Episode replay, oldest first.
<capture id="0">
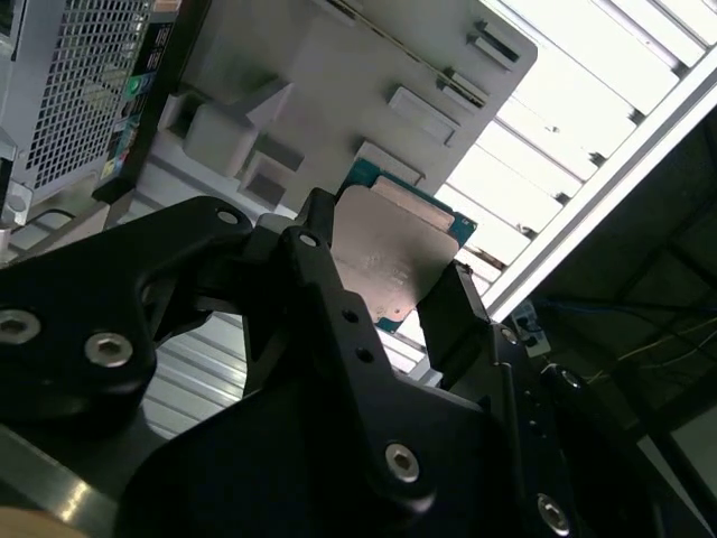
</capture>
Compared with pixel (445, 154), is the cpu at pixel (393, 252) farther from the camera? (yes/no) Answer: no
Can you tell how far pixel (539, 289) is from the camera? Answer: 130.2 cm
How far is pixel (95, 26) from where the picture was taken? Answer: 22.2 cm
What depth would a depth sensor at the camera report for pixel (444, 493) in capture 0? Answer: 6.7 cm
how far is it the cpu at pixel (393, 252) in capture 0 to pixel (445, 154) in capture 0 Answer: 22.9 cm
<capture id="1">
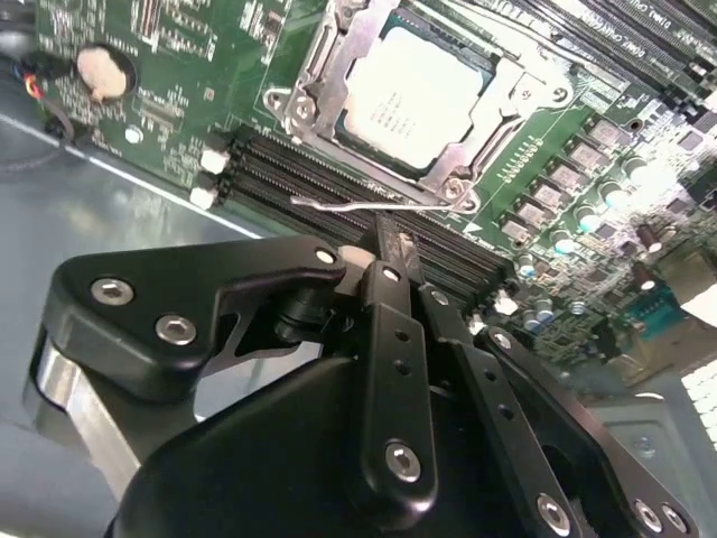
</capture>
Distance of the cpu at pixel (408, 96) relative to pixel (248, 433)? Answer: 13.9 cm
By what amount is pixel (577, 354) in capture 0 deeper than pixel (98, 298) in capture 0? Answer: 135.7 cm
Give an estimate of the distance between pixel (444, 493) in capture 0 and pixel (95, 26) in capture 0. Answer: 26.4 cm
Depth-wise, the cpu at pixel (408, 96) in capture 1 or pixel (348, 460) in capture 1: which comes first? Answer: pixel (348, 460) in capture 1
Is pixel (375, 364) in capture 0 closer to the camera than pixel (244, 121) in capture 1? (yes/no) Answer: yes
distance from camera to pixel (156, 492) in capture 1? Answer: 5.2 cm
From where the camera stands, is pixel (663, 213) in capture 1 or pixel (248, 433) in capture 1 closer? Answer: pixel (248, 433) in capture 1
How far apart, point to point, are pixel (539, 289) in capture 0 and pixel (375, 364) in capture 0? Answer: 133.8 cm
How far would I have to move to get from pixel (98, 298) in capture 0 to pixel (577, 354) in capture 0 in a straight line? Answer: 157.7 cm
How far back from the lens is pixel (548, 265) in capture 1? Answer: 21.5 cm
